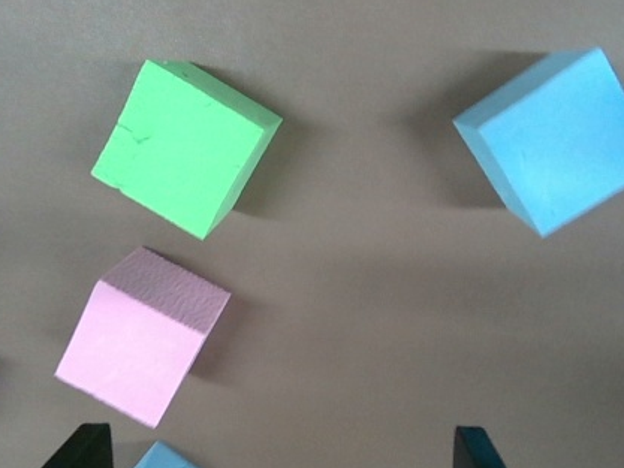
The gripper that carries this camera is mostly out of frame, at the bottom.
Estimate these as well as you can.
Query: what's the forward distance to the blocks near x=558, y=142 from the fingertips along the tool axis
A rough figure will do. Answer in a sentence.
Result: To be level with the blocks near x=558, y=142, the gripper must still advance 4 in.
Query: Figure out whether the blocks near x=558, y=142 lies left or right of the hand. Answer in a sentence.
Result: Horizontally, the blocks near x=558, y=142 is offset from the gripper to the right.
